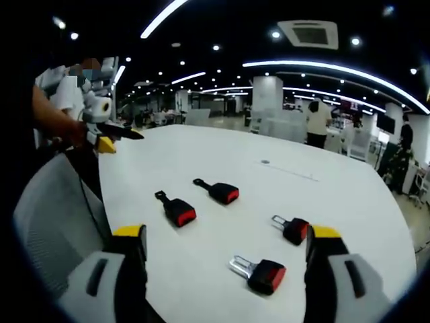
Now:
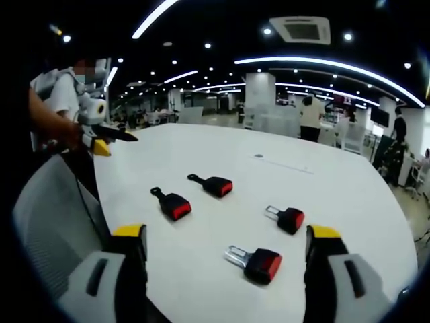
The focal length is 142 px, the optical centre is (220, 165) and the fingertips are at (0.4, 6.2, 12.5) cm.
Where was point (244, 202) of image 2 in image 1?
[249, 210]
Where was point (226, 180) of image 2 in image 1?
[232, 187]
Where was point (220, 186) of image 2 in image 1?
[226, 193]
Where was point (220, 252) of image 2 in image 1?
[224, 262]
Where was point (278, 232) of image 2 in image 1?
[283, 242]
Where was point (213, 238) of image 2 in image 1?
[217, 246]
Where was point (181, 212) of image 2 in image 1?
[186, 218]
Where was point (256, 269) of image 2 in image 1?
[260, 281]
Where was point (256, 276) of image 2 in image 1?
[259, 287]
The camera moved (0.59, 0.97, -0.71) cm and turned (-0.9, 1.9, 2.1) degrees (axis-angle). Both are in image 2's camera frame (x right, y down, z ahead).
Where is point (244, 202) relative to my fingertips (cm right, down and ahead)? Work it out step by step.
In image 1: (249, 210)
Lens distortion: small
Corrected for the turn = (249, 210) rotated by (0.9, -1.9, -2.1) degrees = (246, 206)
Parallax in y = 206 - 202 = 4 px, too small to triangulate
Estimated depth ≈ 33.2 cm
Right of the camera ≈ 5.8 cm
Down from the camera ≈ 9.2 cm
Offset = (right, down, depth) - fingertips = (5.8, 9.2, 33.2) - (0.4, 6.2, 12.5) = (5.4, 3.0, 20.7) cm
Between the fingers? no
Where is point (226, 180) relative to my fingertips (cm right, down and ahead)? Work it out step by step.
In image 1: (232, 187)
Lens distortion: small
Corrected for the turn = (232, 187) rotated by (0.9, -1.9, -2.1) degrees = (228, 184)
Parallax in y = 184 - 180 = 4 px, too small to triangulate
Estimated depth ≈ 37.1 cm
Right of the camera ≈ 1.5 cm
Down from the camera ≈ 4.1 cm
Offset = (right, down, depth) - fingertips = (1.5, 4.1, 37.1) - (0.4, 6.2, 12.5) = (1.1, -2.1, 24.6) cm
Between the fingers? no
